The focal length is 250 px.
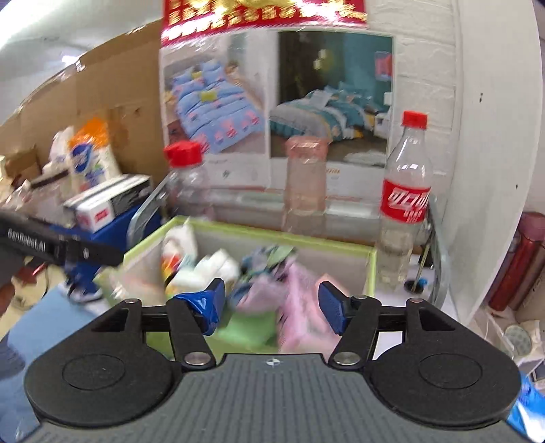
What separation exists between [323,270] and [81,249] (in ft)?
0.855

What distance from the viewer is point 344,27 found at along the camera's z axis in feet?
0.976

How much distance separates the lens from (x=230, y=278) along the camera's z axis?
25.8 centimetres

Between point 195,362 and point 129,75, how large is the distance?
1.931ft

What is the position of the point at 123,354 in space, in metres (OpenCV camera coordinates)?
(-0.039, 0.034, 0.051)

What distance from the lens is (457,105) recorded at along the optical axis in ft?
0.991

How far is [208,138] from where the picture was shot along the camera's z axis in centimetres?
43.5

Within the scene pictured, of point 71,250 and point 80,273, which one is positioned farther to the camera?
point 80,273

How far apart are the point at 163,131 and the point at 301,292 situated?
41.9 cm

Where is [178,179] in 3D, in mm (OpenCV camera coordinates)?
(-144, -65, 362)

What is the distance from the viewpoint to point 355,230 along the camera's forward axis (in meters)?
0.374

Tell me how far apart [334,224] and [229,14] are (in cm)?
39.9

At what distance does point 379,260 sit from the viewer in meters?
0.332

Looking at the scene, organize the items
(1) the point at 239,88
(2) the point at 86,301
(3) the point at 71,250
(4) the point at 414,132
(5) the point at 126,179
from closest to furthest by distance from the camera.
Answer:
(3) the point at 71,250
(4) the point at 414,132
(2) the point at 86,301
(1) the point at 239,88
(5) the point at 126,179

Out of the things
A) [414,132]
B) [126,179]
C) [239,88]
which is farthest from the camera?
[126,179]

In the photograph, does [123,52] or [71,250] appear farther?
[123,52]

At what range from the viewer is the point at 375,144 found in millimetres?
377

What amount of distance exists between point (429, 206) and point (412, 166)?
0.235 ft

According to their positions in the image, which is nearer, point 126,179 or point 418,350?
point 418,350

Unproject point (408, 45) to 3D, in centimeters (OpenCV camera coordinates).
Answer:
(21.0, -27.7, 28.5)

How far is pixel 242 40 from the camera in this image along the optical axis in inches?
13.39

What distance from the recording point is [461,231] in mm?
315

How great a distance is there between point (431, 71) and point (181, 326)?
0.450 metres
